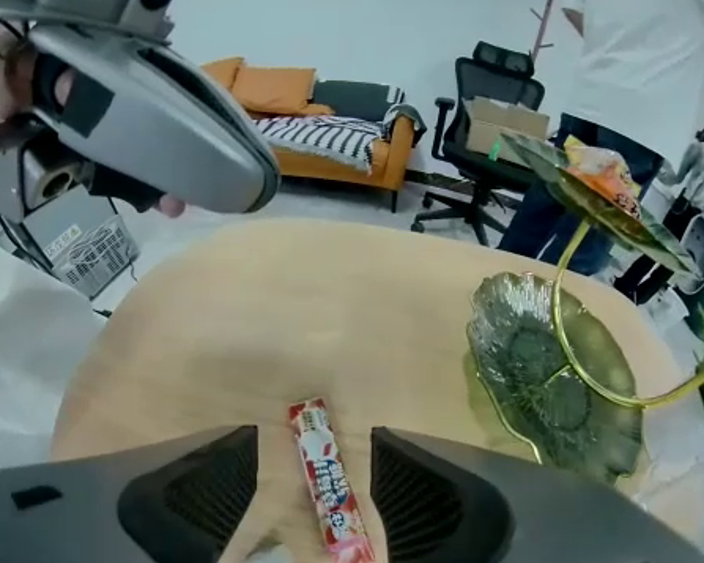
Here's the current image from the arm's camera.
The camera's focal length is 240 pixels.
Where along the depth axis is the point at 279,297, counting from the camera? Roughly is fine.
0.24 metres
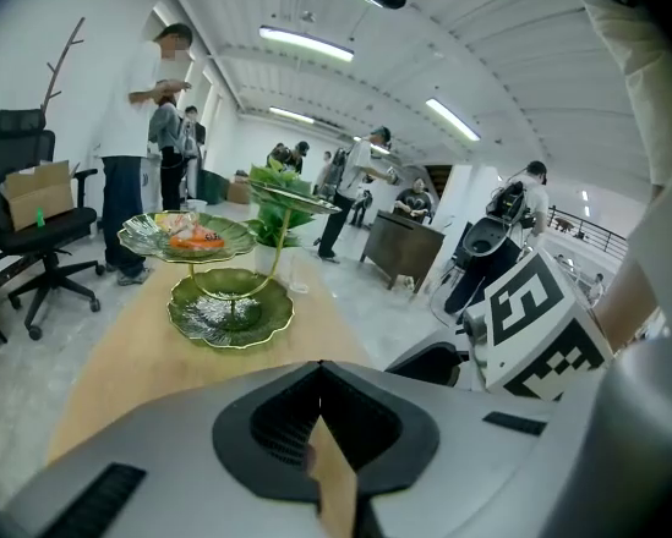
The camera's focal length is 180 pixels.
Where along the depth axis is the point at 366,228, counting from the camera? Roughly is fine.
5.13 metres
